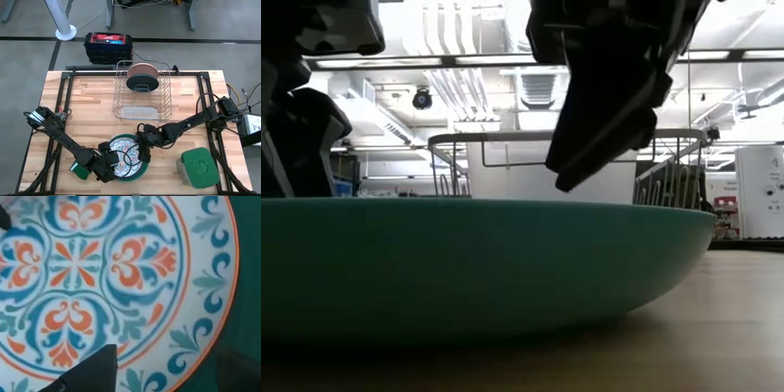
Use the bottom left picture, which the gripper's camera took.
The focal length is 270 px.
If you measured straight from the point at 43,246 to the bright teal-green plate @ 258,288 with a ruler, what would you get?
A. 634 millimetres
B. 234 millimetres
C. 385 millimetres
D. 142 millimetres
D
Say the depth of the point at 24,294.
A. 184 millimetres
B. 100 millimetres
A
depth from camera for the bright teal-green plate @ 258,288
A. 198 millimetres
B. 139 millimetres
B
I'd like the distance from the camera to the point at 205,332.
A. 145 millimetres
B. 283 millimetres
A
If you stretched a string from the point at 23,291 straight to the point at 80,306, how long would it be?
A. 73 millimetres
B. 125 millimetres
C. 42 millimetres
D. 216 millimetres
C
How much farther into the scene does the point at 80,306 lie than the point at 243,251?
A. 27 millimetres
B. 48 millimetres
A
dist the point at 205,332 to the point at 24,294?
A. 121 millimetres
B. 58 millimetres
A
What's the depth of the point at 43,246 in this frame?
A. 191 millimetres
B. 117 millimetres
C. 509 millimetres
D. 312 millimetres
A
